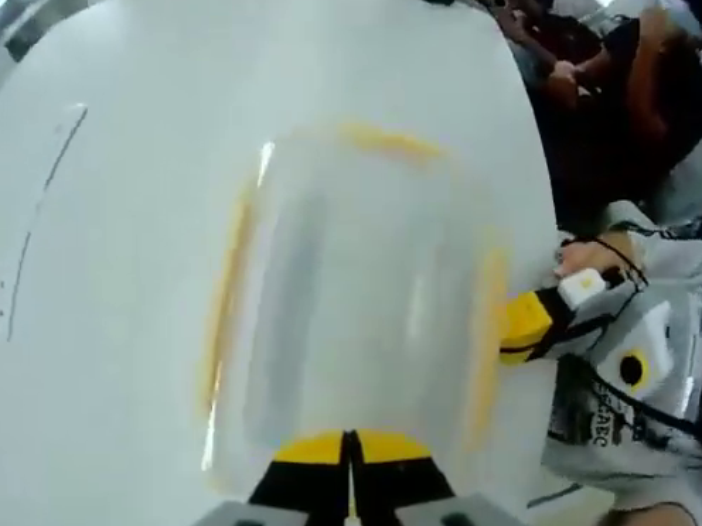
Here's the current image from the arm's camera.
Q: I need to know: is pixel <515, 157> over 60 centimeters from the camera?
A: No
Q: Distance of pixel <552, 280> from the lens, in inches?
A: 9.6 inches
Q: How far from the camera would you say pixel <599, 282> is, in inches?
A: 6.2 inches
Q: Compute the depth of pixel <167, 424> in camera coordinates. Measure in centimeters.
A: 16.7 centimeters
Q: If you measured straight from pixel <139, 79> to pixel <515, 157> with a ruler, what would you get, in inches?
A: 17.7 inches
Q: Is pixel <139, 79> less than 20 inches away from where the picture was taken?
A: Yes
